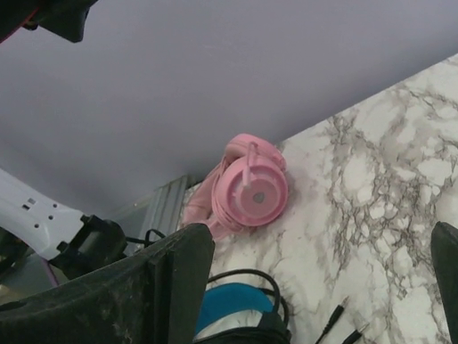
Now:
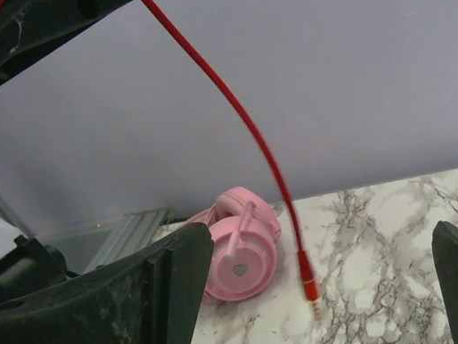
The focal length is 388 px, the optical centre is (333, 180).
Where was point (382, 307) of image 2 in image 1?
[380, 195]
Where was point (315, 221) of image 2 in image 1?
[314, 147]
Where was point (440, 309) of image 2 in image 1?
[426, 184]
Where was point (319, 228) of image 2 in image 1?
[318, 152]
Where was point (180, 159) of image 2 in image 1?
[185, 129]
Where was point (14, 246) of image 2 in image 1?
[82, 224]
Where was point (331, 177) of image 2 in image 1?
[319, 108]
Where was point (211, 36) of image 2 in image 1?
[176, 10]
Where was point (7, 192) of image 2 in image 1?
[52, 197]
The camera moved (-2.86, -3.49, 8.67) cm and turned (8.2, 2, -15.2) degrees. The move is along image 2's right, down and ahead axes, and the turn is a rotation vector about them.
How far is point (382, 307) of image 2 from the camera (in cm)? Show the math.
Same point in image 1: (380, 195)
Lens distortion: small
With the camera's turn undone = (380, 195) rotated by (-8.2, -2, 15.2) degrees = (354, 261)
Shift in y = 261 - 307 = -46 px
Pixels from centre = 261 - 180 = 81 px
Depth = (focal length · move down - pixels from centre · move ahead) / shift = (388 · (-3.49) - 81 · 8.67) / (-46) = (-1354.12 - 702.27) / (-46) = -2056.39 / (-46) = 44.7 cm
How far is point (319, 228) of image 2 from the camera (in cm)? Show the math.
Same point in image 1: (318, 152)
Lens distortion: small
With the camera's turn undone = (318, 152) rotated by (-8.2, -2, 15.2) degrees = (305, 202)
Shift in y = 202 - 228 = -26 px
Pixels from centre = 202 - 180 = 22 px
Depth = (focal length · move down - pixels from centre · move ahead) / shift = (388 · (-3.49) - 22 · 8.67) / (-26) = (-1354.12 - 190.74) / (-26) = -1544.86 / (-26) = 59.4 cm
